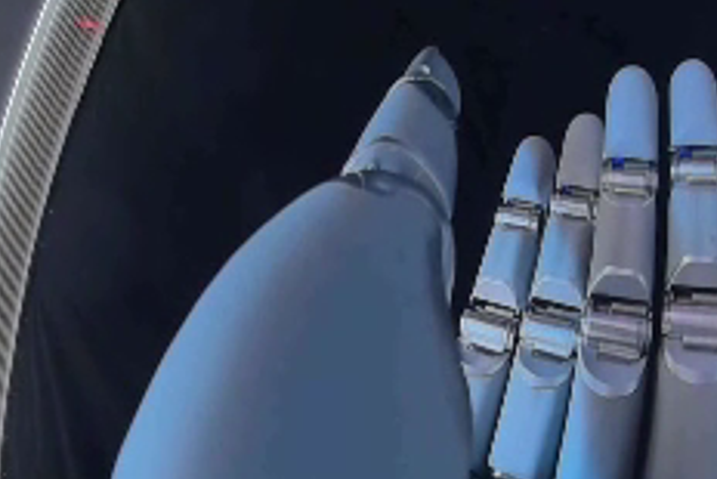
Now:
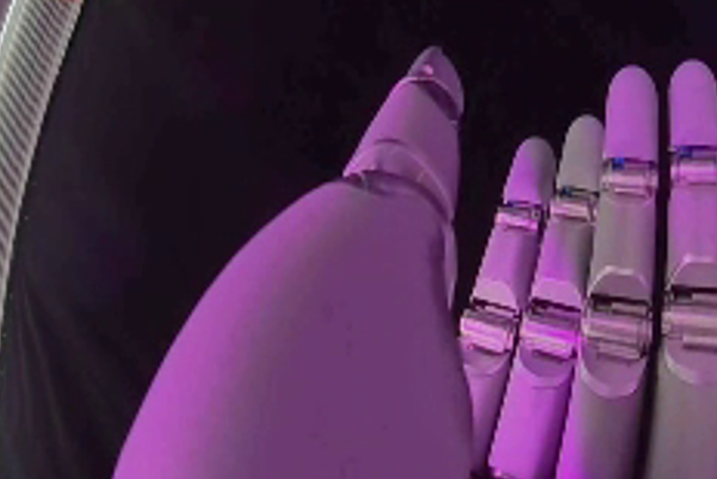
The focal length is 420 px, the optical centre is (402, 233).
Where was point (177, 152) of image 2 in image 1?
[194, 192]
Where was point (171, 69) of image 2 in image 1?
[189, 107]
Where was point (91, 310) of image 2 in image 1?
[104, 342]
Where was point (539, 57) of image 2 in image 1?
[560, 109]
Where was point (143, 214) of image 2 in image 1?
[159, 251]
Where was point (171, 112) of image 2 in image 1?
[188, 151]
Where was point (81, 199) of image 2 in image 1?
[98, 230]
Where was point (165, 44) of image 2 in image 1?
[183, 81]
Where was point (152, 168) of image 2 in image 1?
[169, 206]
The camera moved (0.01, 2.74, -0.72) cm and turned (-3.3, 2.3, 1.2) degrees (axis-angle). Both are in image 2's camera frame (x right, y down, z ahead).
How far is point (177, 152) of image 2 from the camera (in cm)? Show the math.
In image 1: (194, 192)
Lens distortion: too large to triangulate
Estimated depth ≈ 75.4 cm
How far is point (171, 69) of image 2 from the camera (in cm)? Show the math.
In image 1: (189, 107)
Lens distortion: too large to triangulate
Estimated depth ≈ 78.7 cm
